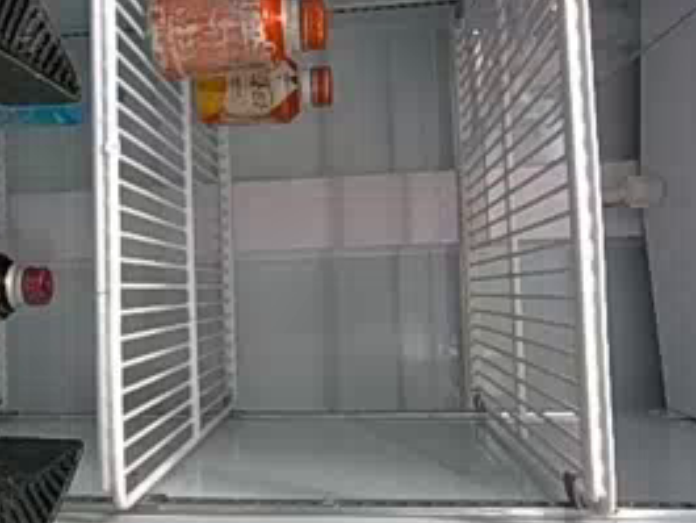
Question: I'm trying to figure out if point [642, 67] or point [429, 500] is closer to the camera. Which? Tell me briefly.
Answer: Point [429, 500] sits closer.

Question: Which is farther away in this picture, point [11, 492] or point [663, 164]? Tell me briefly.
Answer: Point [663, 164] sits farther back.

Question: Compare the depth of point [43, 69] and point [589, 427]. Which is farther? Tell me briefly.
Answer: Point [589, 427] is the farther one.

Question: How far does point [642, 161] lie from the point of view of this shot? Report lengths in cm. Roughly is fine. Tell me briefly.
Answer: About 66 centimetres from the camera.

